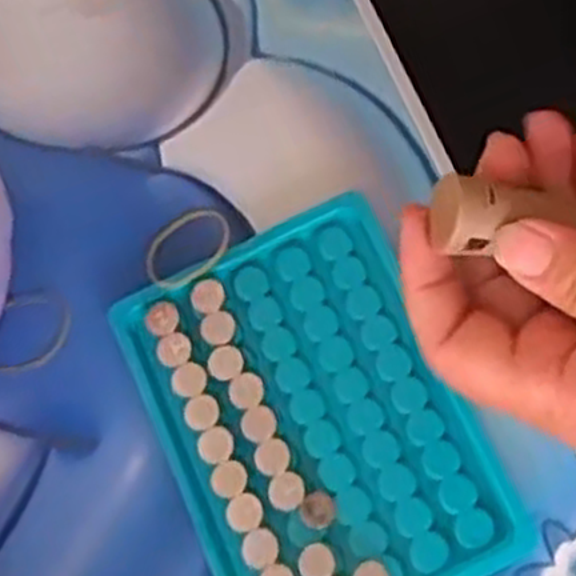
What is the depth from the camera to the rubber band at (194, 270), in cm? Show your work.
Edges: (147, 275), (228, 220)
Real span parallel to the image plane ≈ 3.4 cm
Span in pixels = √((228 - 147)² + (275 - 220)²) = 98 px
Focal length ≈ 990 px
Distance from the camera = focal length × real span / span in pixels = 990 × 3.4 / 98 = 34.3 cm
